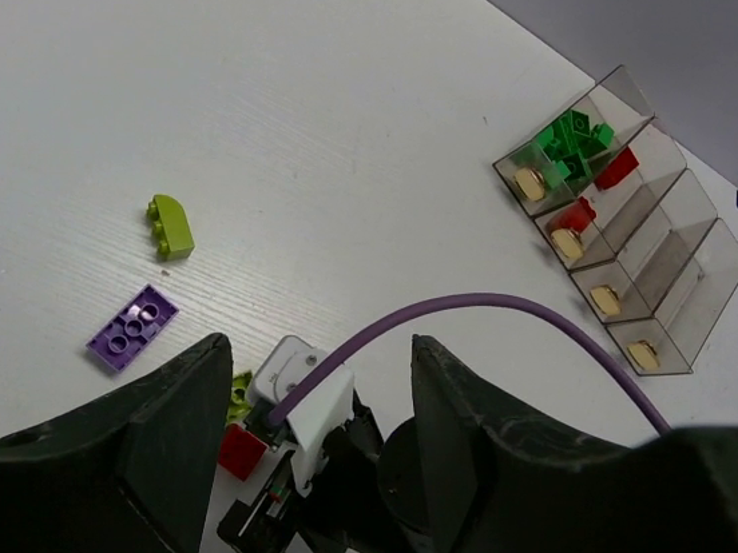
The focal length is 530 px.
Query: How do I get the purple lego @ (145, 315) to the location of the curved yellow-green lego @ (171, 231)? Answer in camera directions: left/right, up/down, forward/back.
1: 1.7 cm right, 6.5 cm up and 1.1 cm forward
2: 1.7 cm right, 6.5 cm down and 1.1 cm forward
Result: 1
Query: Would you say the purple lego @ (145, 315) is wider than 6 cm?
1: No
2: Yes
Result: 1
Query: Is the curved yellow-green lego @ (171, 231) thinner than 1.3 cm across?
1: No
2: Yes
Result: 1
